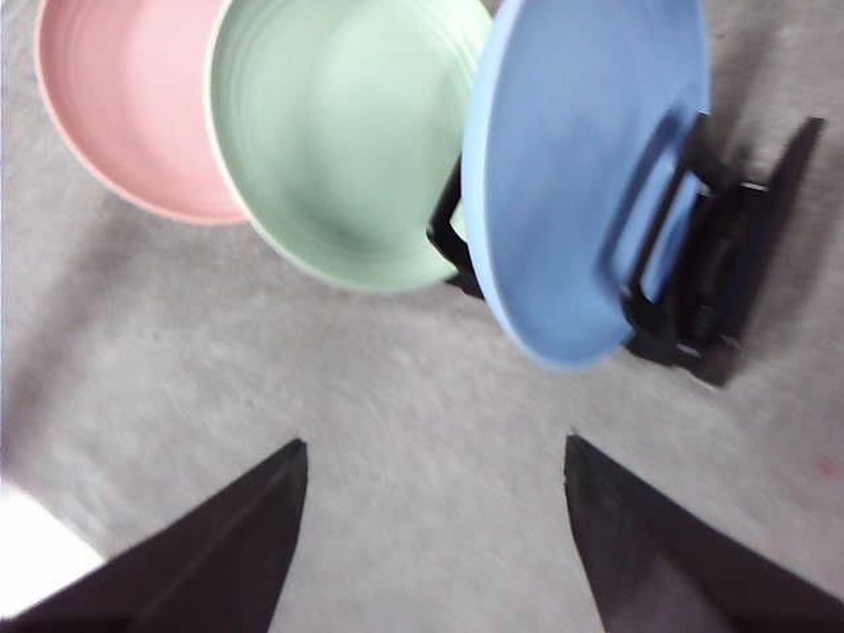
The blue plate @ [582, 170] is on the left or the right of the end effector? -> Right
Along the approach direction, how far must the gripper still advance to reach the blue plate @ [582, 170]? -> About 20.5 centimeters
The blue plate @ [582, 170] relative to the end effector axis, up/down, as seen from the wrist camera? -> Up: 3.1 centimeters
